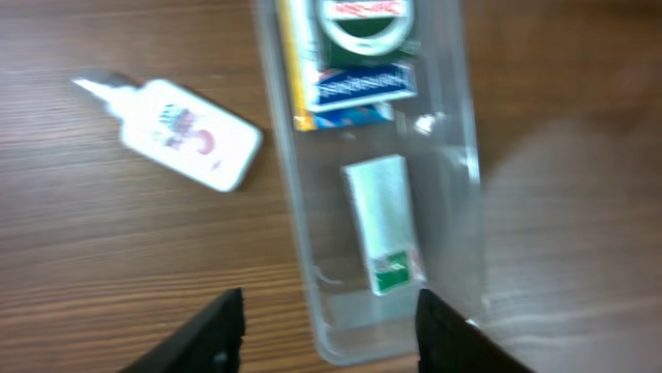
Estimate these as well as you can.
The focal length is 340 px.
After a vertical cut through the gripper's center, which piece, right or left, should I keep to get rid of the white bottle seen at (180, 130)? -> right
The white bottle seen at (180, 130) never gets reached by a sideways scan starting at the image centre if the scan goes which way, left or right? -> right
